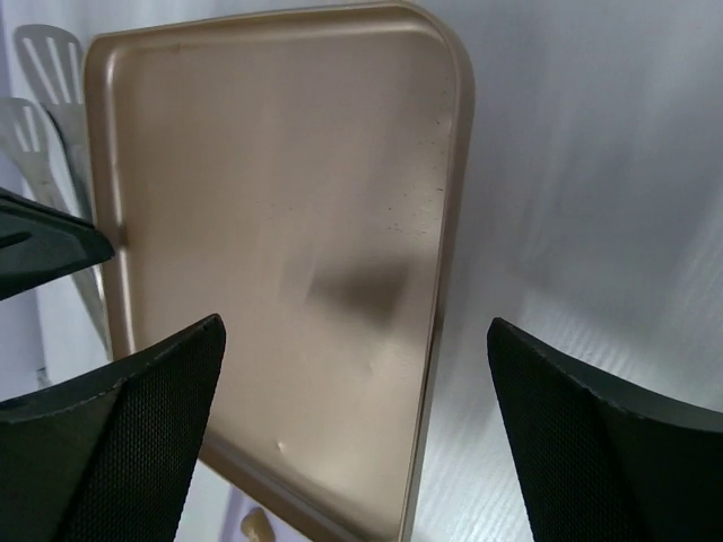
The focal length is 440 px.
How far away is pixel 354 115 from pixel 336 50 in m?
0.02

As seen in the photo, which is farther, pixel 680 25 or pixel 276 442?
pixel 276 442

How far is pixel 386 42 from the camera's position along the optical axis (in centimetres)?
14.3

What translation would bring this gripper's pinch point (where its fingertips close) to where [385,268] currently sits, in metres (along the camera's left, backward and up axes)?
(-0.011, -0.018, 0.019)

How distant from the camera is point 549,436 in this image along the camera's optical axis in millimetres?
98

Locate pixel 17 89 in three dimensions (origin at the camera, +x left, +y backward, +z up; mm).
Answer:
(328, -415, 171)

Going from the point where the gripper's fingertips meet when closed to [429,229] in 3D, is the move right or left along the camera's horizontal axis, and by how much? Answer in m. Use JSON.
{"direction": "right", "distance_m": 0.026}

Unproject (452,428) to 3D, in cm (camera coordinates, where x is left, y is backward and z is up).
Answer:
(-4.0, -20.0, -7.2)

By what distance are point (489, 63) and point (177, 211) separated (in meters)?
0.15

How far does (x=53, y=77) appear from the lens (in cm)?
34.2

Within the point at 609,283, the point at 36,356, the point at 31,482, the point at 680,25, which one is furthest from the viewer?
the point at 36,356

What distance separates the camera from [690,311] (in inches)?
5.26

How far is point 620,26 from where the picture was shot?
127 millimetres

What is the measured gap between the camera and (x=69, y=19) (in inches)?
12.74

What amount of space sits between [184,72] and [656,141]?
0.18m

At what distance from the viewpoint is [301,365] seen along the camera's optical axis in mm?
199

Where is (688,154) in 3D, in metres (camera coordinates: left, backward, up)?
(-0.093, -0.125, 0.033)

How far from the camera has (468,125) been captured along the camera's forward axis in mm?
155

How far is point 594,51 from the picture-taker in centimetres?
13.2

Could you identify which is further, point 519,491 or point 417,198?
point 519,491

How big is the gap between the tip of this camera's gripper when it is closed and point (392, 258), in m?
0.03

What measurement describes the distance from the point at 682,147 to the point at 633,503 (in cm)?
10.3

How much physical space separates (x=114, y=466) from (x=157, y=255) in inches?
6.32

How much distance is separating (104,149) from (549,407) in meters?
0.23

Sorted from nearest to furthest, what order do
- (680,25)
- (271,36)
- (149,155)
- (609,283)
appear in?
1. (680,25)
2. (609,283)
3. (271,36)
4. (149,155)

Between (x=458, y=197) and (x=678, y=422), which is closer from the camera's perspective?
(x=678, y=422)

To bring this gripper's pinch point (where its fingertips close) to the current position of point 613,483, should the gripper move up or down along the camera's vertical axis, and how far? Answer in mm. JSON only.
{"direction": "down", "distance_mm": 18}
